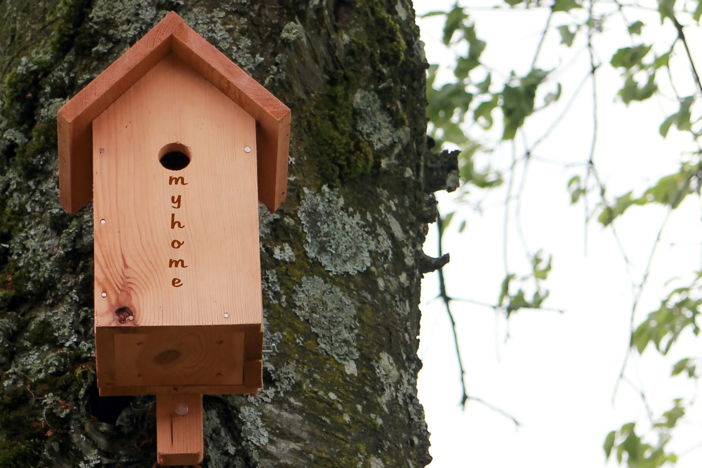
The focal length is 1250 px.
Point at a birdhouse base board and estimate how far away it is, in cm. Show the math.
Position in the image: (177, 360)
Endpoints: (97, 360), (260, 361)
Size in the image = sqrt((260 - 97)^2 + (361 - 360)^2) = 163 px
Real size ≈ 15.5 cm
Distance from the camera = focal length * real size / size in the image = 1250 * 15.5 / 163 = 118.9 cm
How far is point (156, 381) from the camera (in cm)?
120.9
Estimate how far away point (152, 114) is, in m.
1.25
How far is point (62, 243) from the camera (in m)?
1.36
